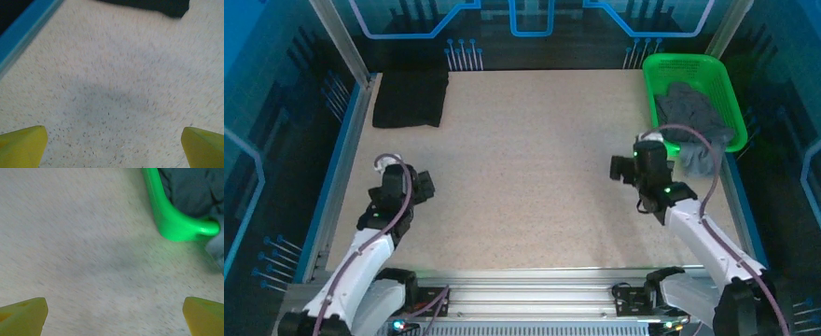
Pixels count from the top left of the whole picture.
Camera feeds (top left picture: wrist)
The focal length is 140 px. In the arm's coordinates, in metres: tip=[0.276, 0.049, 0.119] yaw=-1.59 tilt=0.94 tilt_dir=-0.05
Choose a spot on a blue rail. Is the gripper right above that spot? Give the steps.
Blue rail: pixel (24, 35)
Going straight down, the gripper lands at: (111, 142)
Gap right in the picture: about -0.177 m
Gap up in the picture: about 0.197 m
Picture right, in the arm's axes = (cos(yaw), sin(yaw)) = (cos(-1.59), sin(-1.59)) = (-0.019, -1.000)
Picture up, in the arm's axes = (-sin(yaw), cos(yaw)) = (1.000, -0.019)
Move = gap right * picture right + gap up * picture up = -0.177 * (-0.019, -1.000) + 0.197 * (1.000, -0.019) = (0.200, 0.173) m
Goal = tip + move = (0.276, 0.049) + (0.200, 0.173) = (0.476, 0.222) m
Length of the move = sqrt(0.200^2 + 0.173^2) = 0.264 m
Lined up (within 0.02 m)? 0.264 >= 0.02, so no
